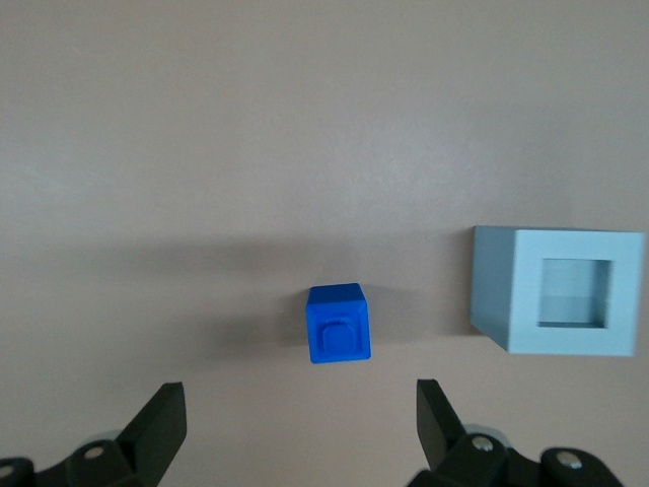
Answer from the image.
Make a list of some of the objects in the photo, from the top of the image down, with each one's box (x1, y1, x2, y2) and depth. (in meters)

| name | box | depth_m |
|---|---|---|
| light blue box | [471, 226, 644, 356] | 0.279 |
| blue cube | [306, 283, 371, 363] | 0.287 |

